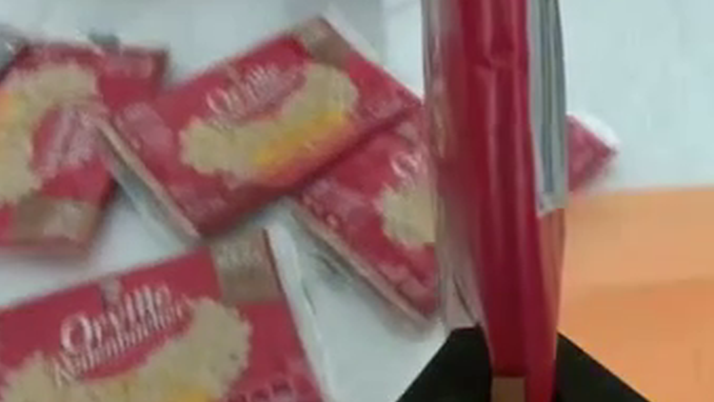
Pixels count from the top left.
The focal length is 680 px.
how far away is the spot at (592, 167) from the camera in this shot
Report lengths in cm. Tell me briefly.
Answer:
Roughly 39 cm.
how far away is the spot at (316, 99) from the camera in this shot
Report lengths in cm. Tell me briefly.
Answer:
Roughly 42 cm.
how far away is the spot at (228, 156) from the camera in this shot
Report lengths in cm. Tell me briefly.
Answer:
Roughly 39 cm.
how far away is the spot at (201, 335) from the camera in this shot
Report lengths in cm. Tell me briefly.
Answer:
Roughly 32 cm.
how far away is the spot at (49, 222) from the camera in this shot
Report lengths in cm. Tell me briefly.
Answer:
Roughly 37 cm.
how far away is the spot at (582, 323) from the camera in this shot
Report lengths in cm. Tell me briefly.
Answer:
Roughly 33 cm.
